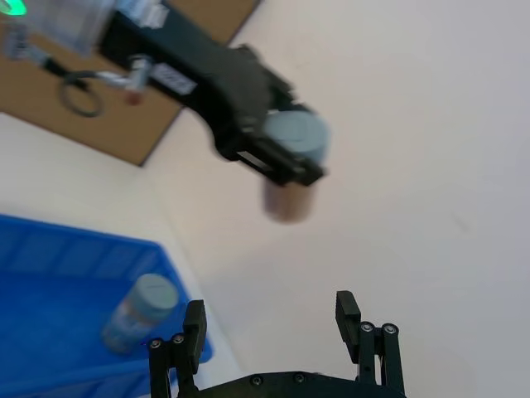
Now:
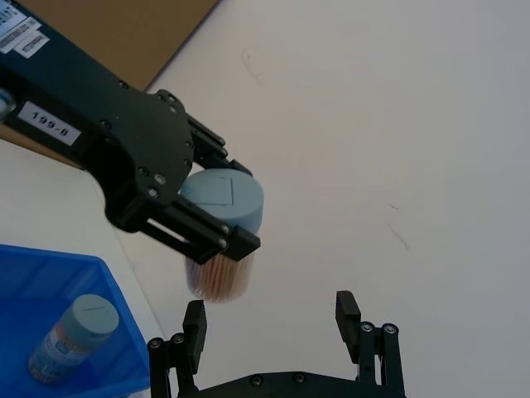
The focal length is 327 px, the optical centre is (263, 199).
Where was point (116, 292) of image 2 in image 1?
[174, 274]
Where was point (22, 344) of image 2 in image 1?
[97, 316]
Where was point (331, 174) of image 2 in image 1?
[380, 158]
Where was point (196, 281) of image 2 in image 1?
moved
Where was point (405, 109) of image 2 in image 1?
[460, 86]
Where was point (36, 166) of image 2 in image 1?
[101, 162]
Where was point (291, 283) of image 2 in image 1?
[341, 268]
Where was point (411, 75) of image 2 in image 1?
[466, 50]
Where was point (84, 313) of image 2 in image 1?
[147, 290]
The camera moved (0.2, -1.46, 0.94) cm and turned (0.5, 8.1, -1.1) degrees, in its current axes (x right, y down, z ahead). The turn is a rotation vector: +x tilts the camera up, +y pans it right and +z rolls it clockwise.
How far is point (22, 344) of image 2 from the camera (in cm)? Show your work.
Match in image 1: (97, 316)
Lens distortion: small
Without the rotation = (97, 316) rotated by (-0.5, -8.1, 1.1) degrees = (31, 326)
Disparity in y = 326 − 344 = -18 px
Pixels from centre = 326 − 199 = 127 px
Depth = (focal length × move down − pixels from centre × move ahead) ÷ disparity = (327 × (-1.46) − 127 × 0.94) ÷ (-18) = (-477.42 − 119.38) ÷ (-18) = -596.8 ÷ (-18) = 33.2 cm
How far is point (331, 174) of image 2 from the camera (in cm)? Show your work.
Match in image 1: (380, 158)
Lens distortion: small
Without the rotation = (380, 158) rotated by (-0.5, -8.1, 1.1) degrees = (331, 164)
Disparity in y = 164 − 174 = -10 px
Pixels from centre = 164 − 199 = -35 px
Depth = (focal length × move down − pixels from centre × move ahead) ÷ disparity = (327 × (-1.46) − (-35) × 0.94) ÷ (-10) = (-477.42 − (-32.9)) ÷ (-10) = -444.52 ÷ (-10) = 44.5 cm
